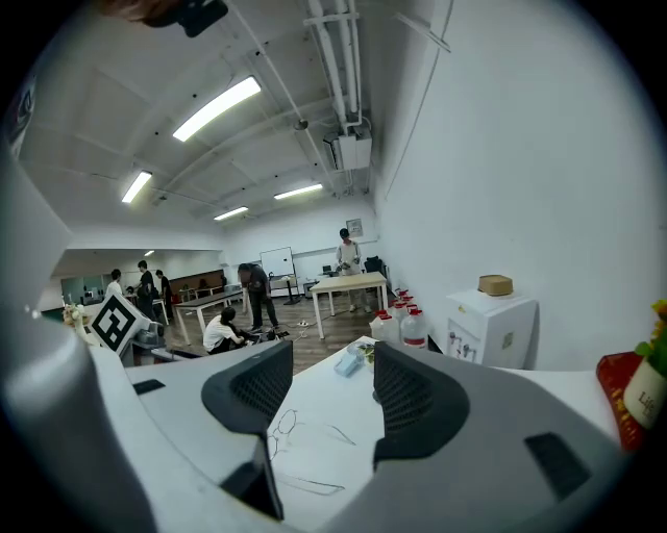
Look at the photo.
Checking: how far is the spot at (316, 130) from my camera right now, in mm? The spot at (316, 130) sits about 2350 mm away.
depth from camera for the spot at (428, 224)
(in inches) Looks like 53.1 in.
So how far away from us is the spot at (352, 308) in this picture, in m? Estimated at 3.208 m.
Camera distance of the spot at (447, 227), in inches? Roughly 40.4 in from the viewpoint.
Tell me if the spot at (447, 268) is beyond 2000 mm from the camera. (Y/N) N
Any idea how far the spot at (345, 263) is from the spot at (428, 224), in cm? Estimated: 186.9 cm.
